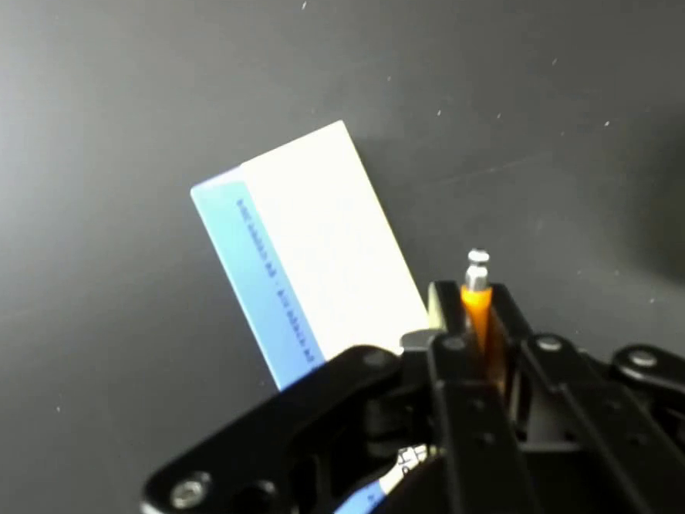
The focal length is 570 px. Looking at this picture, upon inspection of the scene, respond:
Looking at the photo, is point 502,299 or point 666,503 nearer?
point 666,503

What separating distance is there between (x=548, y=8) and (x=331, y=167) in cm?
13.8

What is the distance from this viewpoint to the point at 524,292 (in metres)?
0.279

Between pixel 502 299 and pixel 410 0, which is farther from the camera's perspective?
pixel 410 0

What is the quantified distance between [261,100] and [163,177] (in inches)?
2.50

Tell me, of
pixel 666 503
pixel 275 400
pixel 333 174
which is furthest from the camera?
pixel 333 174

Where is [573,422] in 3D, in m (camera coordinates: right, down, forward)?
(0.040, 0.029, 0.096)

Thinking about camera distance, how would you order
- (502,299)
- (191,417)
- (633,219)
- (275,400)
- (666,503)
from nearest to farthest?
(666,503) → (275,400) → (502,299) → (633,219) → (191,417)

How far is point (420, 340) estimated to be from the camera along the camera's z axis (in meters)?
0.142

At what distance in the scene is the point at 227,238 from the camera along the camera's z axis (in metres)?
0.243

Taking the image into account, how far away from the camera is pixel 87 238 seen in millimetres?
297

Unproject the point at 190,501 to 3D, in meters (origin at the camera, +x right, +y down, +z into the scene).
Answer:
(-0.022, 0.036, 0.084)

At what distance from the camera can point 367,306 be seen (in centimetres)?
24.3

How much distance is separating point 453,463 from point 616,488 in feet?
0.078

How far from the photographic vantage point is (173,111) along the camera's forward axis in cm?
28.8

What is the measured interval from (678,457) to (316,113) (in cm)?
23.3

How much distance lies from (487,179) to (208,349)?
166 mm

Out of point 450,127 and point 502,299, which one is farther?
point 450,127

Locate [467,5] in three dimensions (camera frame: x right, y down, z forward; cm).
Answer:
(6.1, -12.3, 27.4)

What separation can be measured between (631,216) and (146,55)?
25.4 centimetres

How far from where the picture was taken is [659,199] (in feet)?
0.889

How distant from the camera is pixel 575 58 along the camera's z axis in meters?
0.271

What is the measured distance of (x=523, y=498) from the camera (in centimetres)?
7.3
